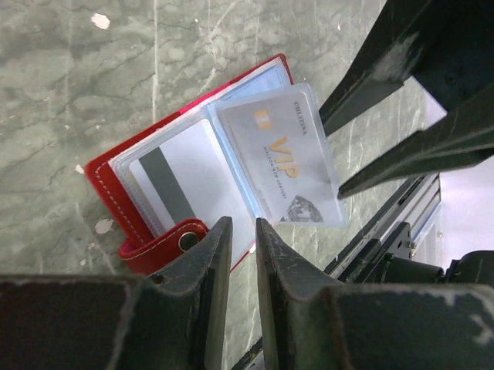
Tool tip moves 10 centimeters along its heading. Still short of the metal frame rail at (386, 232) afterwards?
Yes.

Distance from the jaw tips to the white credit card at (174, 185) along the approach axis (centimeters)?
About 2.1 centimeters.

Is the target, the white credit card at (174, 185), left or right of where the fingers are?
Left.

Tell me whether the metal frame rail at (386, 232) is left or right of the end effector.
Right.

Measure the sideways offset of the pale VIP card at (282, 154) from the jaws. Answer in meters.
Right by 0.018 meters.

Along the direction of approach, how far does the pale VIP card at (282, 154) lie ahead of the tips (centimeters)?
About 3.9 centimeters.

